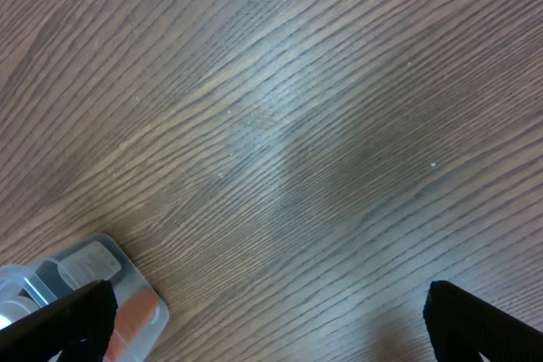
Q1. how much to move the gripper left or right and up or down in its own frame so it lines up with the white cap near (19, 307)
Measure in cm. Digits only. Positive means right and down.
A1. (-16.6, 9.7)

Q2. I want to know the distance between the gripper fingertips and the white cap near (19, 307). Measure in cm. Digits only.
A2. 21.2

